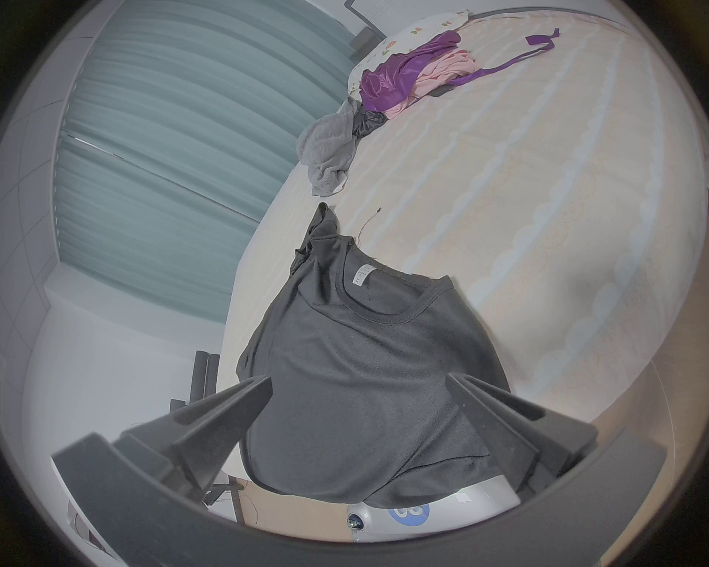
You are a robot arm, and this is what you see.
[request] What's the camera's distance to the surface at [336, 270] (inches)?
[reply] Around 11.5 in
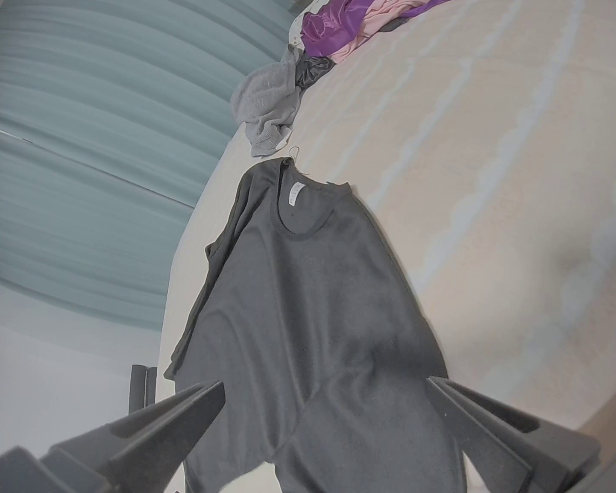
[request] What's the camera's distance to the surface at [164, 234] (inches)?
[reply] Around 64.4 in
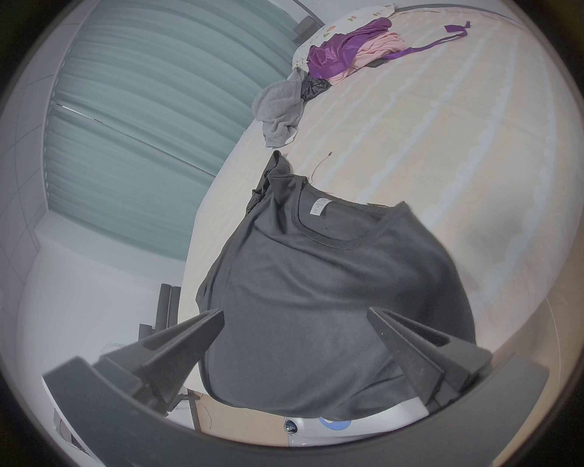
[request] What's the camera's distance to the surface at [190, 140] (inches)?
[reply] Around 46.9 in
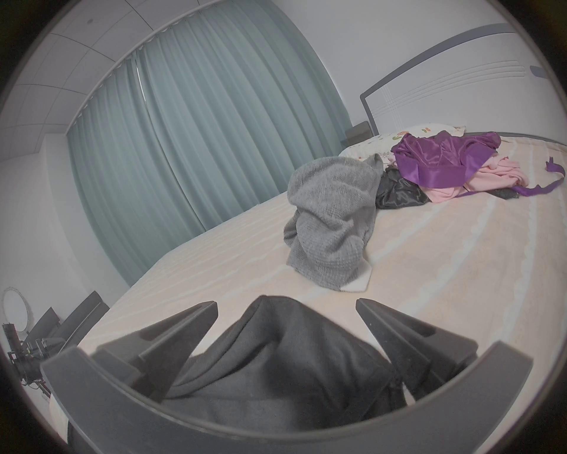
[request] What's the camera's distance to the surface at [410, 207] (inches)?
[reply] Around 8.4 in
